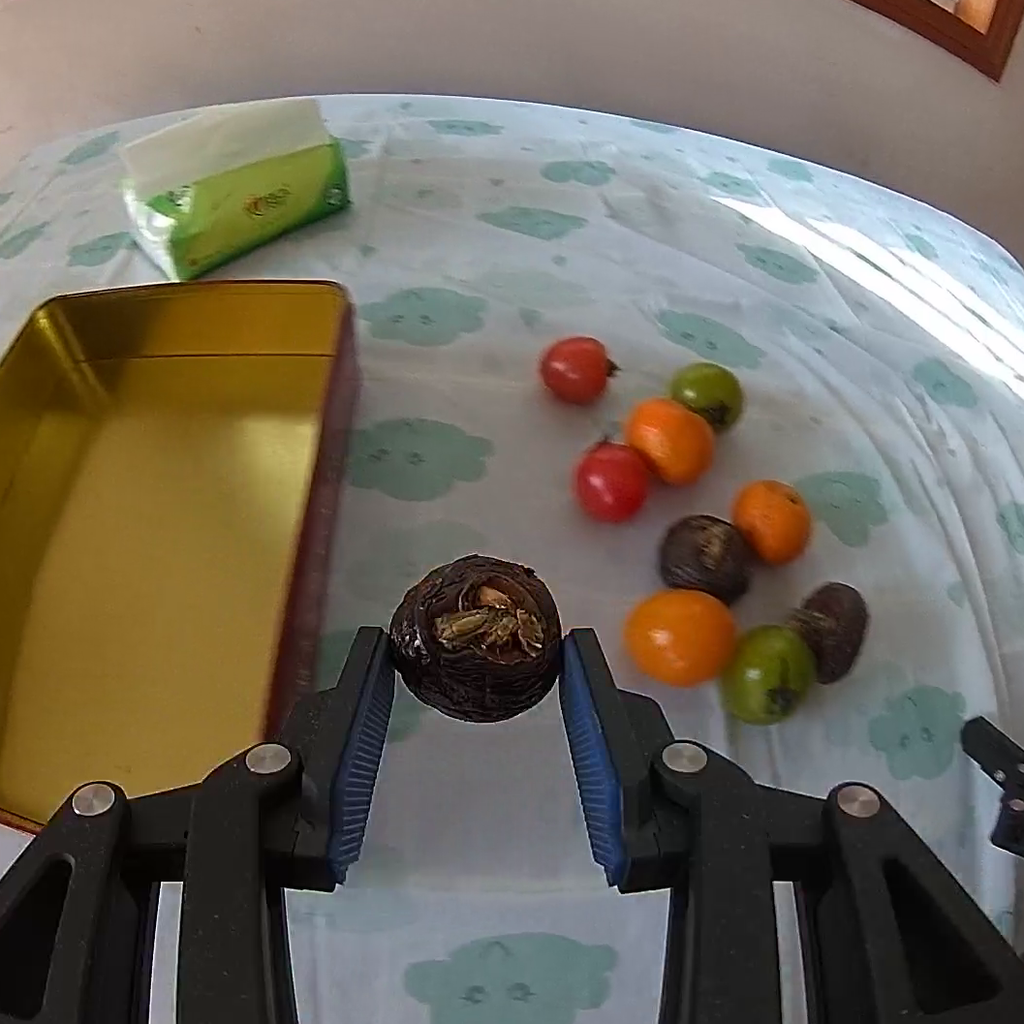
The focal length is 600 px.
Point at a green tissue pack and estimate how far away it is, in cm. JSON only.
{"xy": [215, 186], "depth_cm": 29.3}
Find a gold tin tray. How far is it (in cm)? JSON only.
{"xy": [107, 593], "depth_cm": 20.9}
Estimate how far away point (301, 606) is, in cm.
17.5
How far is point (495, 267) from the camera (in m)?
0.339
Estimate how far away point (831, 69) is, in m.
0.580
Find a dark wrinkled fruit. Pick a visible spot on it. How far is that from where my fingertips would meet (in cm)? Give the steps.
Where the fingertips would meet: pixel (476, 648), depth: about 13.1 cm
Dark wrinkled fruit: pixel (479, 632), depth: about 11.0 cm
Forward = object depth - fingertip depth = 11.0 - 13.1 = -2.1 cm
Right of the fingertips: about 0.1 cm
Down from the fingertips: about -0.9 cm
Total distance = sqrt(forward^2 + right^2 + down^2) = sqrt((-2.1)^2 + 0.1^2 + (-0.9)^2) = 2.3 cm
